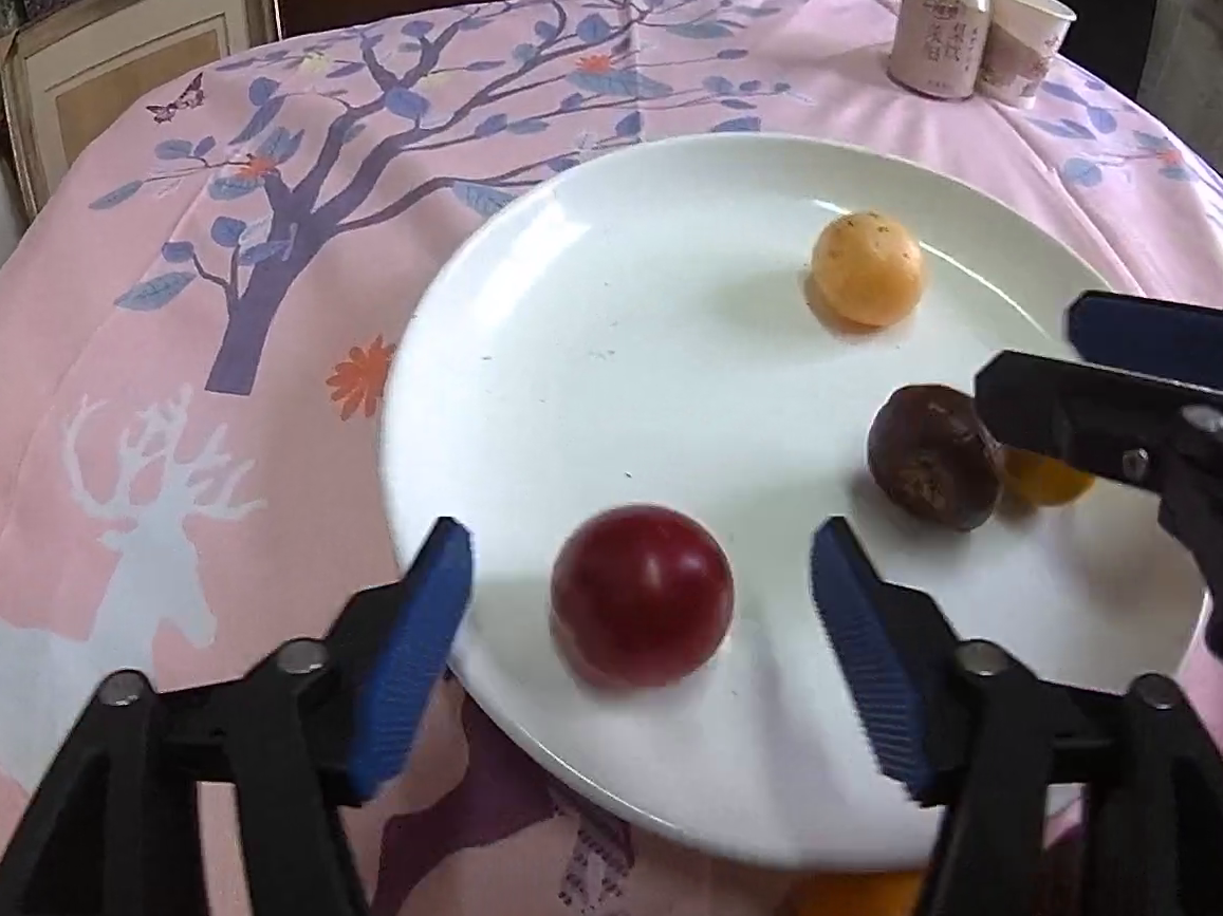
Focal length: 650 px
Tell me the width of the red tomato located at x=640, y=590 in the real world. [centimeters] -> Probably around 3.7 cm.
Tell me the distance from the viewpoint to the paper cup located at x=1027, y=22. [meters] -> It's roughly 0.342 m from the lens.
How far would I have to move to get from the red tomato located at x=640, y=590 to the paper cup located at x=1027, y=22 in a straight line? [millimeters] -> Straight line: 446 mm.
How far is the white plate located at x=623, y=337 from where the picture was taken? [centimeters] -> Maybe 21.8 cm.
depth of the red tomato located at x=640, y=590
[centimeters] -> Its depth is about 12.1 cm.
